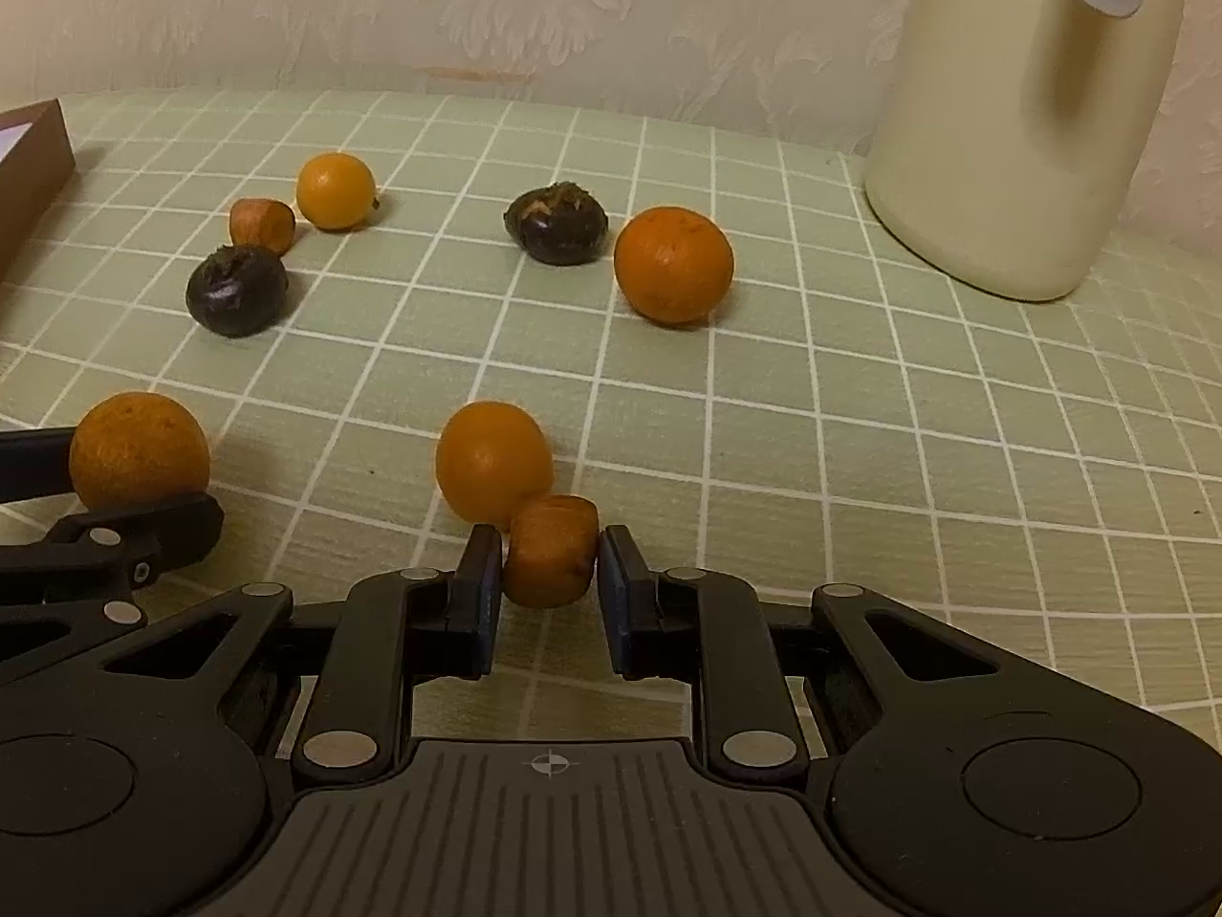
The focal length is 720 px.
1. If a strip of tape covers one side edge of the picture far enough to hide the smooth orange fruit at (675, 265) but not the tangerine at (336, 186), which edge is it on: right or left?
Right
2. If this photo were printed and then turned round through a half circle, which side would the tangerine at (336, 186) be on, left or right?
Right
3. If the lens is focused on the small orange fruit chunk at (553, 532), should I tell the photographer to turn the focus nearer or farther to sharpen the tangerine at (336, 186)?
Farther
